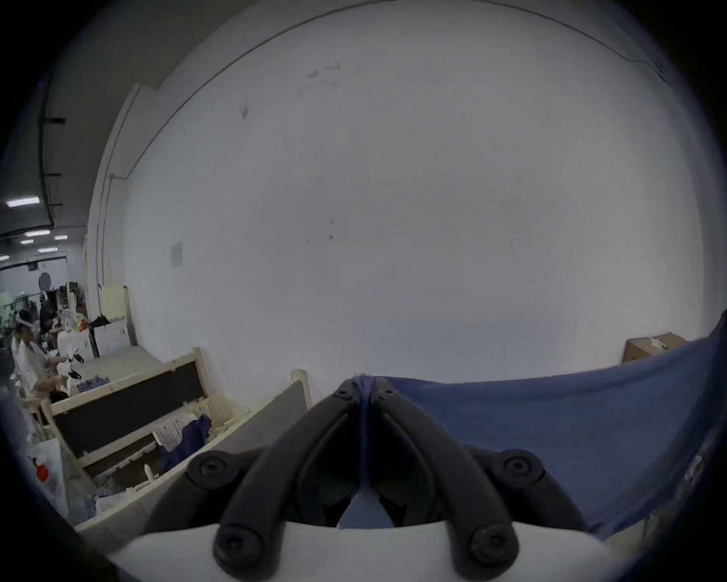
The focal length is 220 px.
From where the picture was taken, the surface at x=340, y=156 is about 725 mm away.
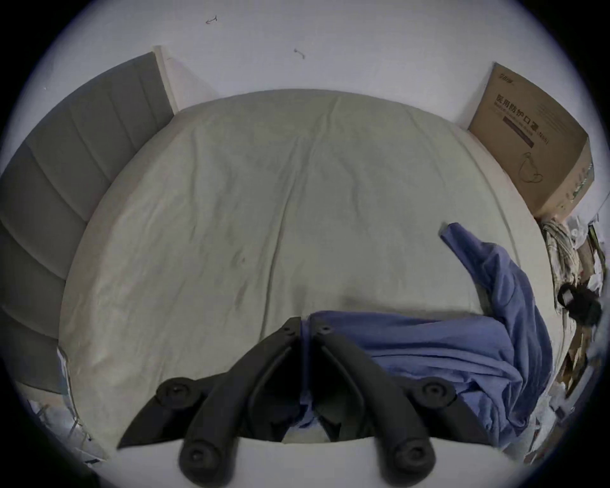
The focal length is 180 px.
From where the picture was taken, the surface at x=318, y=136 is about 329 mm away.
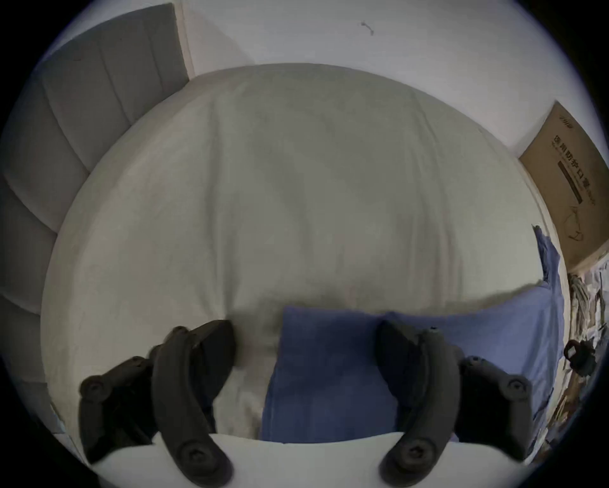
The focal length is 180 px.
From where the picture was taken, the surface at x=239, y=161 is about 143 mm away.
